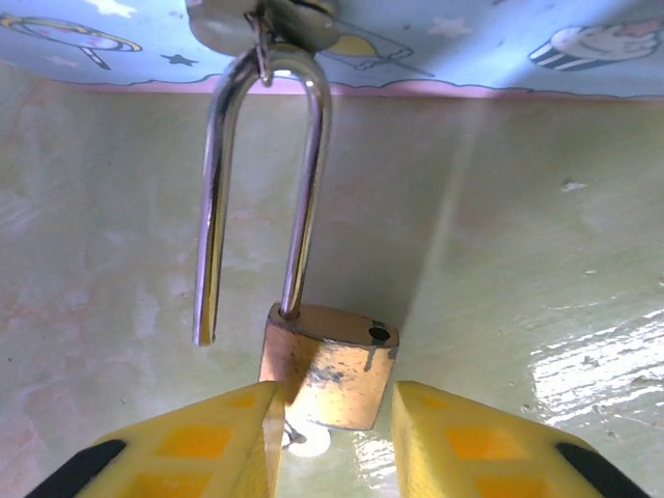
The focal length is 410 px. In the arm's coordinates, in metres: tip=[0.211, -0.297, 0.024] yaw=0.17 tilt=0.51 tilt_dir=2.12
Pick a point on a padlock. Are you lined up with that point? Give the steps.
Padlock: pixel (330, 355)
Spot straight below the gripper: (336, 376)
Offset right in the image: about 0.000 m
Offset up in the image: about 0.007 m
Image right, in the arm's axes = (cos(yaw), sin(yaw)) = (cos(0.17), sin(0.17)) = (0.986, 0.169)
Image up, in the arm's axes = (-sin(yaw), cos(yaw)) = (-0.169, 0.986)
Move = offset right * image right + offset up * image up = 0.000 * (0.986, 0.169) + 0.007 * (-0.169, 0.986) = (-0.001, 0.007) m
Goal = tip + move = (0.211, -0.297) + (-0.001, 0.007) = (0.210, -0.290) m
Distance to move = sqrt((-0.001)^2 + 0.007^2) = 0.007 m
Lined up (within 0.02 m)? 0.007 < 0.02, so yes
